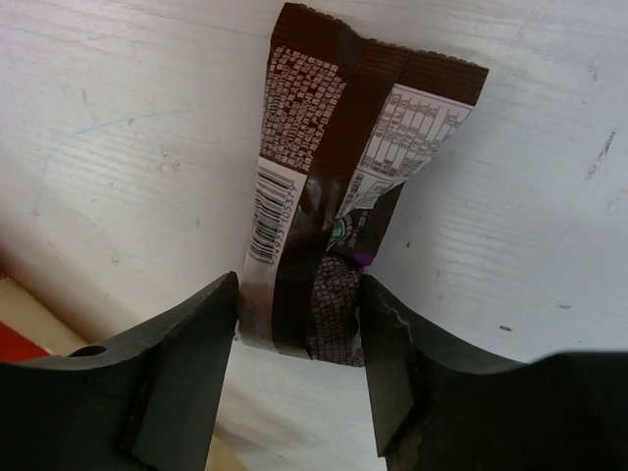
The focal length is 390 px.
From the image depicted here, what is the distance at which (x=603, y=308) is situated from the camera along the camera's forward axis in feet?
0.448

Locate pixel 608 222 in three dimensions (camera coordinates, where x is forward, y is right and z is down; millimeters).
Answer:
(124, 96, -6)

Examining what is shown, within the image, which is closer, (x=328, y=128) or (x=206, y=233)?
(x=328, y=128)

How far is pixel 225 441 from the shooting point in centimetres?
20.6

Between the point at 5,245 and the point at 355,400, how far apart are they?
0.585 feet

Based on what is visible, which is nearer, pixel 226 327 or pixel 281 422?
pixel 226 327

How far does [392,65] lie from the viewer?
103 mm

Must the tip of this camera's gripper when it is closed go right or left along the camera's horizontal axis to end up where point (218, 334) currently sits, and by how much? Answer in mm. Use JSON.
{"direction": "left", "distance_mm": 22}

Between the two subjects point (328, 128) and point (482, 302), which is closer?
point (328, 128)

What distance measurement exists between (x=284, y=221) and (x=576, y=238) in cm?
9.9

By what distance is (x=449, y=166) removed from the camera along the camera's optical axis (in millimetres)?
126

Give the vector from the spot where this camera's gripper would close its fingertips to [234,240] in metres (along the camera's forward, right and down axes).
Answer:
(0.004, -0.026, -0.017)

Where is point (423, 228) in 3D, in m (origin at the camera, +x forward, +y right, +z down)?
(0.136, 0.039, -0.005)

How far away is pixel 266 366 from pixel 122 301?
2.90 inches

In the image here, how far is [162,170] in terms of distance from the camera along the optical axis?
14.6cm

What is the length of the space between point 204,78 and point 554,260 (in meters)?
0.136

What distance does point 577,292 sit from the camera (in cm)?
13.6

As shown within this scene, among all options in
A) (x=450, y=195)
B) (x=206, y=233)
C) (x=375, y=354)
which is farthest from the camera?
(x=206, y=233)

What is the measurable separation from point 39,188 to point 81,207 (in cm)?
2.0

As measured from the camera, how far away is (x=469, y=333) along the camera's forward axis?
151mm

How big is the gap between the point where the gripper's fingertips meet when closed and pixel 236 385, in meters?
0.072

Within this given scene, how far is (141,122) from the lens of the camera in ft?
0.458

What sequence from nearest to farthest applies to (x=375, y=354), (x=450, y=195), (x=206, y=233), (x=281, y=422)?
(x=375, y=354) < (x=450, y=195) < (x=206, y=233) < (x=281, y=422)

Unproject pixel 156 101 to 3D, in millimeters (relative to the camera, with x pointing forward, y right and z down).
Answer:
(135, -56, -50)

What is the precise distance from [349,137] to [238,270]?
0.258ft

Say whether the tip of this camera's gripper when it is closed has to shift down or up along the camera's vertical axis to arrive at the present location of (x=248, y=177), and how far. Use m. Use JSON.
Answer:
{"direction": "up", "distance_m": 0.040}

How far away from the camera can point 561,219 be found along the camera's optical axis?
126 mm
